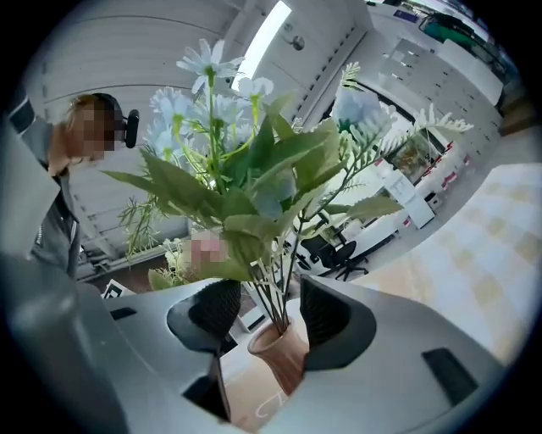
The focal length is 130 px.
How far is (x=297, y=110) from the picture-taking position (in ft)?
7.00

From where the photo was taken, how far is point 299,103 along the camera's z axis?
79.22 inches

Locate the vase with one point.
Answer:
(284,354)

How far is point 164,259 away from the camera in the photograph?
93.54 inches

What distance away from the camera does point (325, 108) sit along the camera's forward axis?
2070mm
